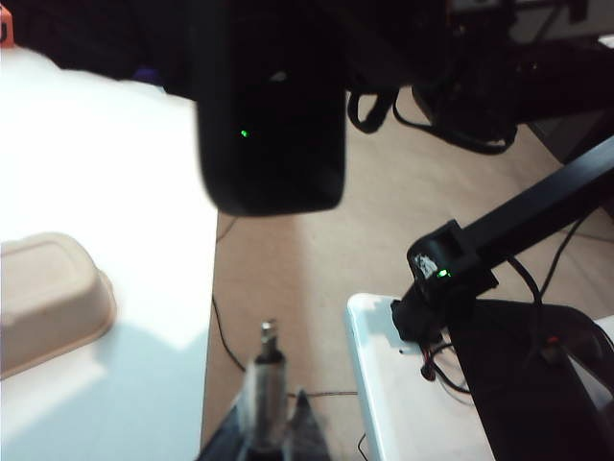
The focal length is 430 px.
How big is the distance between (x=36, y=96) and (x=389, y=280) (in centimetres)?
142.8

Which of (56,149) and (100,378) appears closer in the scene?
(100,378)

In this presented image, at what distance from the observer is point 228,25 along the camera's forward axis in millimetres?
96

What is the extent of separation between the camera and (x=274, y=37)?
119 millimetres

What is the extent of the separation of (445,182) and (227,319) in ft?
5.759

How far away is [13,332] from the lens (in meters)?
0.339

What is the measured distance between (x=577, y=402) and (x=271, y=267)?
1.173 metres

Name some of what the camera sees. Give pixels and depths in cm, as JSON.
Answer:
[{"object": "phone", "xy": [271, 115], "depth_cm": 11.9}]

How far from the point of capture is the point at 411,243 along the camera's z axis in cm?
205.7

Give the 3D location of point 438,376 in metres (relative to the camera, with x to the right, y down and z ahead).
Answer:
(0.144, 0.168, 0.510)

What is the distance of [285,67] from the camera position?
12.5 centimetres

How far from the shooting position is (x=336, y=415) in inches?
50.07

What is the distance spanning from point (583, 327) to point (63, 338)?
2.234 feet

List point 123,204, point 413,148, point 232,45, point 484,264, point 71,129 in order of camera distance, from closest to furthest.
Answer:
point 232,45, point 484,264, point 123,204, point 71,129, point 413,148

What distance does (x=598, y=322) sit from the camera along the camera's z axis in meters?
0.697

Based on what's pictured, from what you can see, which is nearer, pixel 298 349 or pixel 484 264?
pixel 484 264

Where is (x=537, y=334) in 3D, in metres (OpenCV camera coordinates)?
(0.283, 0.131, 0.557)

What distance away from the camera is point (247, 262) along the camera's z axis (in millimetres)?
1586
